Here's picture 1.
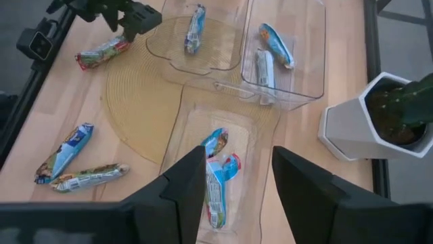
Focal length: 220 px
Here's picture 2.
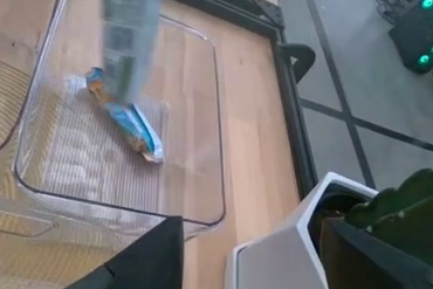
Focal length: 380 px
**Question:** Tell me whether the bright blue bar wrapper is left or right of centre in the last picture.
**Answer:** Left

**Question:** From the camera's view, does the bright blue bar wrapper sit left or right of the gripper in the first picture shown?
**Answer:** Left

